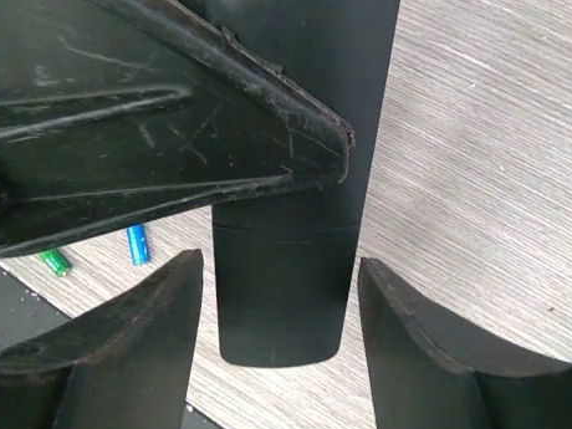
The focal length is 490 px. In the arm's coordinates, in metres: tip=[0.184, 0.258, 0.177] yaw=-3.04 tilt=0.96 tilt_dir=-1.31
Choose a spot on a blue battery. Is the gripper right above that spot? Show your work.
Blue battery: at (138, 245)
Where the gripper would land: (278, 266)
Offset right in the picture ≈ -0.130 m
Offset up in the picture ≈ 0.004 m
Picture right, in the arm's axes = (cos(yaw), sin(yaw)) = (cos(-3.04), sin(-3.04)) = (-0.995, -0.101)
Picture up, in the arm's axes = (-sin(yaw), cos(yaw)) = (0.101, -0.995)
Move = offset right * picture right + offset up * picture up = -0.130 * (-0.995, -0.101) + 0.004 * (0.101, -0.995) = (0.130, 0.009) m
Target = tip + move = (0.184, 0.258) + (0.130, 0.009) = (0.314, 0.267) m
Distance to move = sqrt(0.130^2 + 0.009^2) = 0.130 m
Lined up (within 0.02 m)? 0.130 >= 0.02, so no
